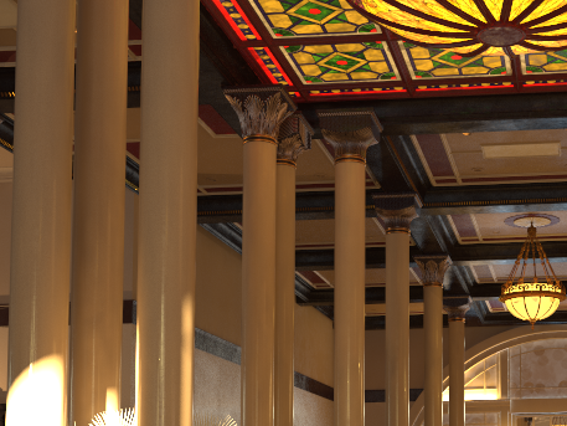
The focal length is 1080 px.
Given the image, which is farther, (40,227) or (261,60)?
(261,60)

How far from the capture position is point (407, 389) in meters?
15.6

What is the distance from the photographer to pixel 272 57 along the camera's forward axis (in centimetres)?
1235

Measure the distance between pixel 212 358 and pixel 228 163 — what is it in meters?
4.55

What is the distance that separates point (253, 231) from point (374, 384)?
1728cm

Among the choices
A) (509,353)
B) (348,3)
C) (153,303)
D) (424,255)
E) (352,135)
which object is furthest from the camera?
(509,353)

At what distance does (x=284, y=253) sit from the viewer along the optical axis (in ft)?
42.1

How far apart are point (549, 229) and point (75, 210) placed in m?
12.5

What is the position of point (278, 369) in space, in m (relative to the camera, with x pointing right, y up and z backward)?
(-0.06, -1.77, -12.48)

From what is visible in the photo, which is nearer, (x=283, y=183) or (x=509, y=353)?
(x=283, y=183)

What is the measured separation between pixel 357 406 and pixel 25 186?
5827mm

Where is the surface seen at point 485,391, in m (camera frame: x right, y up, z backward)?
(5.22, -4.57, -27.68)

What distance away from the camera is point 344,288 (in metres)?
12.5

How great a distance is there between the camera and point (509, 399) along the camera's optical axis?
27.3 meters

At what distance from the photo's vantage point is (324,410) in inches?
1069

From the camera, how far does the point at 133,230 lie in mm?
16426

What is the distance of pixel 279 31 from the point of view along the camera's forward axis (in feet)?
38.4

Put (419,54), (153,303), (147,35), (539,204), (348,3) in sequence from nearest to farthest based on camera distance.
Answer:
(153,303) → (147,35) → (348,3) → (419,54) → (539,204)

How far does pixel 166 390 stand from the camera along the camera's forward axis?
6835 millimetres

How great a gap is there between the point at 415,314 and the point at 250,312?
16.5 meters

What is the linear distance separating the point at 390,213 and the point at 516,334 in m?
12.8

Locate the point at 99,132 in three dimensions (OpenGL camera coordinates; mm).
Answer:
(-1270, 532, -8317)

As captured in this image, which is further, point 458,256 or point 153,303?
point 458,256
